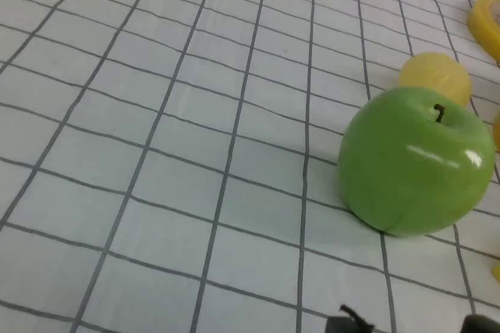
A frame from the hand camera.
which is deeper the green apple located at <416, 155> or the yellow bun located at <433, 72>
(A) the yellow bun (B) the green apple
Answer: (A)
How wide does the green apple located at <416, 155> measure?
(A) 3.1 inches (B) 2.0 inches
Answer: (A)
